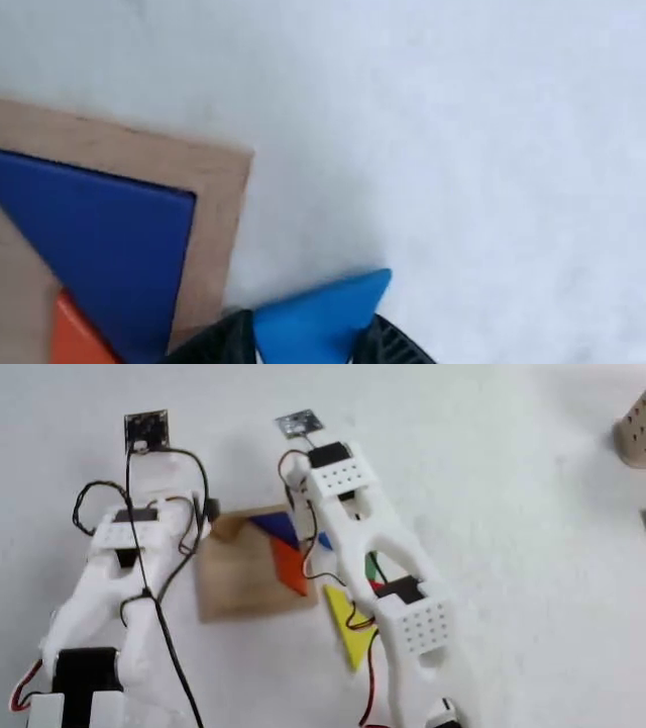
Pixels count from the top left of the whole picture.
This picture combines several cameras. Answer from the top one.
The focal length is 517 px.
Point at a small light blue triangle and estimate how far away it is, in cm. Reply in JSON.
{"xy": [313, 336], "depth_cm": 11.2}
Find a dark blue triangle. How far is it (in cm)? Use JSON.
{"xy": [95, 233], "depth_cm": 10.1}
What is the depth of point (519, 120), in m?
0.100
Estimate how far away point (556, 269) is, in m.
0.112
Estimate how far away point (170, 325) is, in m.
0.109
